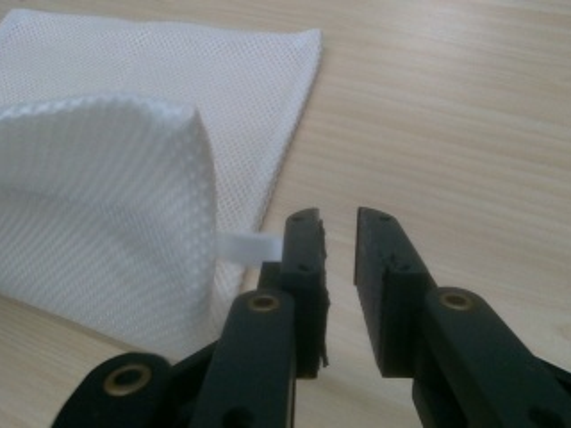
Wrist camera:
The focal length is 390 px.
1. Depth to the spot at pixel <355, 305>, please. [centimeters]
I'd estimate 20.8 cm.
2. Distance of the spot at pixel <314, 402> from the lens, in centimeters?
Close to 19.3 cm.
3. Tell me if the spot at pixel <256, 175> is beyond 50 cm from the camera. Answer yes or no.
no
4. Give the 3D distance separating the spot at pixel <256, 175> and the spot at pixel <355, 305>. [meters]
Straight line: 0.100 m.
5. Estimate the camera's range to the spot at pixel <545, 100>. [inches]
Estimated at 9.2 in.
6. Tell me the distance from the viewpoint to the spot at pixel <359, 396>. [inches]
7.5 in.
